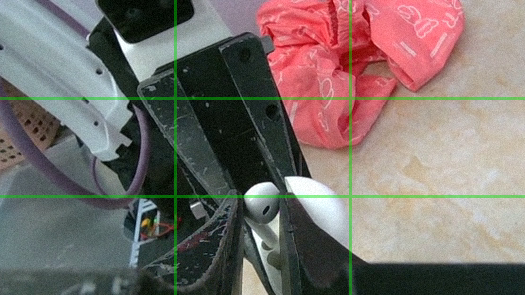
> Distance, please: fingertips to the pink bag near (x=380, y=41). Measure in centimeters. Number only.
42.0
